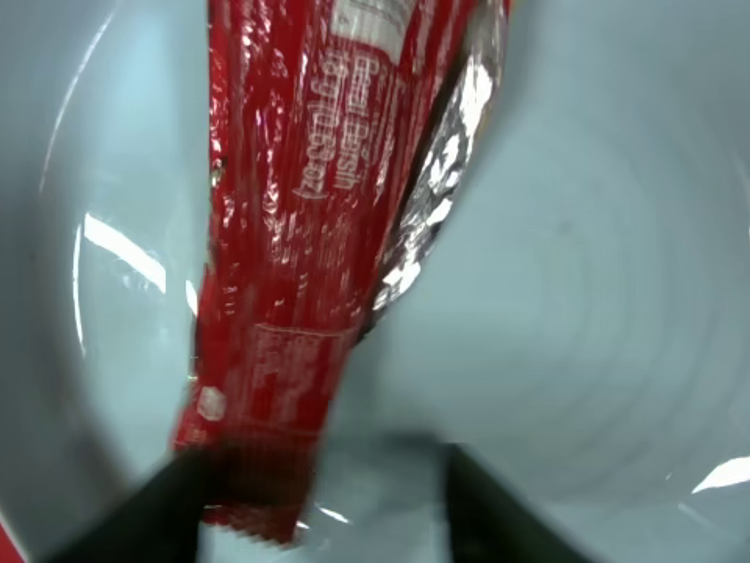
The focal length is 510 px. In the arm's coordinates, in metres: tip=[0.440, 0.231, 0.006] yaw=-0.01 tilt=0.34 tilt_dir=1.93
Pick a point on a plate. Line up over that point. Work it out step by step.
Plate: at (597, 346)
Spot straight below the gripper: (322, 466)
Gap right in the image ≈ 0.051 m
Gap up in the image ≈ 0.024 m
Image right, in the arm's axes = (cos(yaw), sin(yaw)) = (cos(-0.01), sin(-0.01)) = (1.000, -0.010)
Image up, in the arm's axes = (-sin(yaw), cos(yaw)) = (0.010, 1.000)
Move = gap right * image right + gap up * image up = 0.051 * (1.000, -0.010) + 0.024 * (0.010, 1.000) = (0.051, 0.023) m
New position = tip + move = (0.440, 0.231) + (0.051, 0.023) = (0.491, 0.254) m
Distance to move = sqrt(0.051^2 + 0.023^2) = 0.056 m
Lined up before the move (within 0.02 m)? 0.056 >= 0.02, so no
